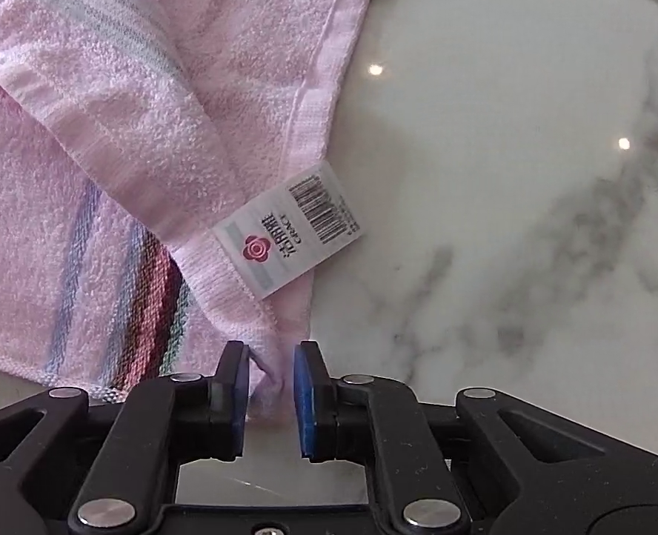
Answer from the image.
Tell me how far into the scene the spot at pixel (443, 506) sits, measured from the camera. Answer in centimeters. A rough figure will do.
6
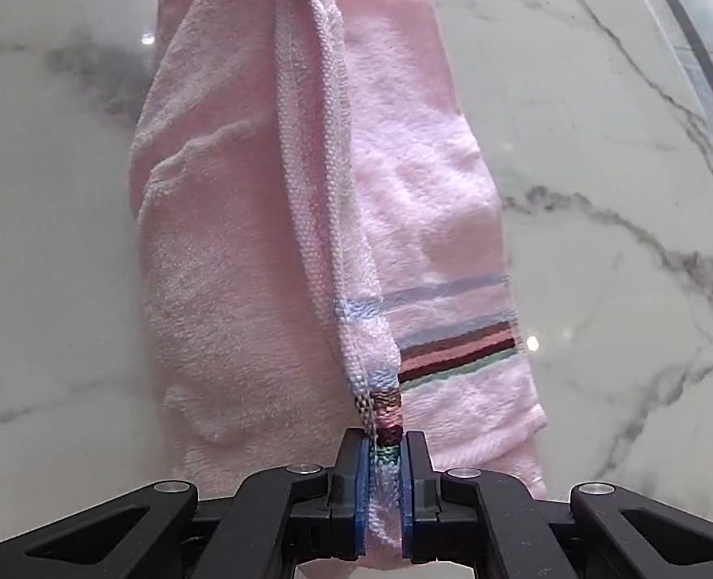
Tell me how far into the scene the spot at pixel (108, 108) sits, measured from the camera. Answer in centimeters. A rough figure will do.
30
